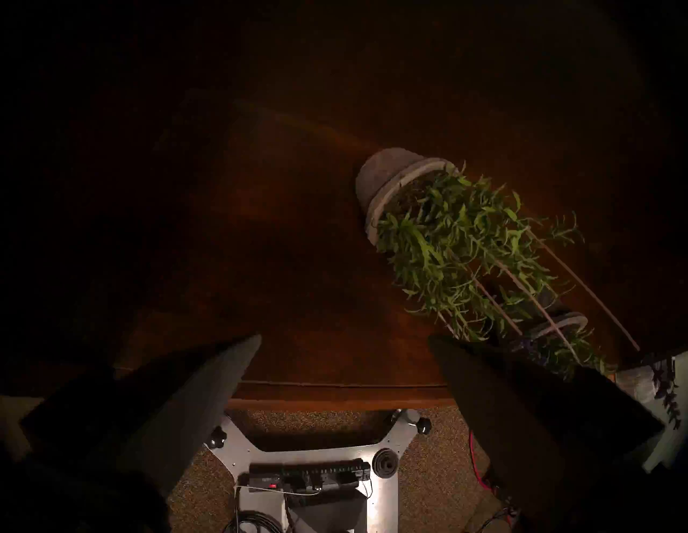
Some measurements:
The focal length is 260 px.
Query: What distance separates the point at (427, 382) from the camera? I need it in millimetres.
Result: That's 234 millimetres.
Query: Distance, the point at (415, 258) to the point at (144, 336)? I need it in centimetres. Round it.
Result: Around 20 centimetres.
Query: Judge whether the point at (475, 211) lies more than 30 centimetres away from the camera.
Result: No
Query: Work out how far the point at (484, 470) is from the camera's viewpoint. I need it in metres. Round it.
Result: Somewhere near 1.04 metres.
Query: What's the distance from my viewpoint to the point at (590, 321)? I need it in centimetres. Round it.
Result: That's 41 centimetres.
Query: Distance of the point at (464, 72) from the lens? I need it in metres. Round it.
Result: Close to 0.24 metres.
